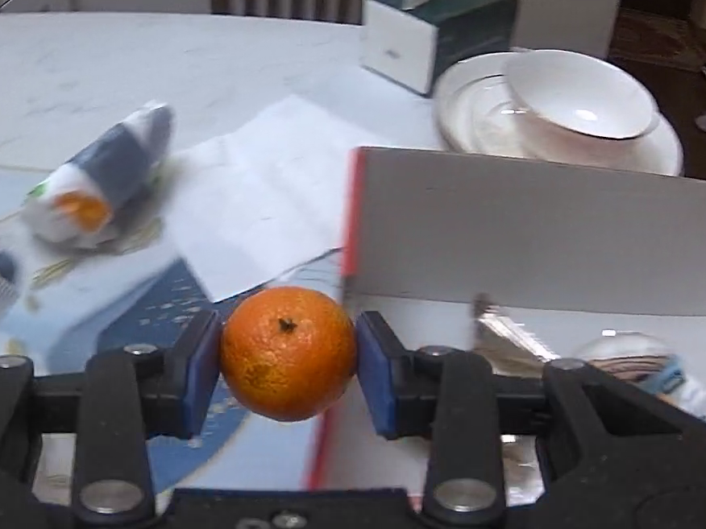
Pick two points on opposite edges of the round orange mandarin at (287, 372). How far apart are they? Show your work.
Physical size ≈ 3.2 cm
Edges: (287, 286), (287, 422)
Size in pixels = 422 − 286 = 136 px
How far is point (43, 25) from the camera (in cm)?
68.9
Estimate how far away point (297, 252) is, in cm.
39.0
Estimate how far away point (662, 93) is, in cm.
205.8
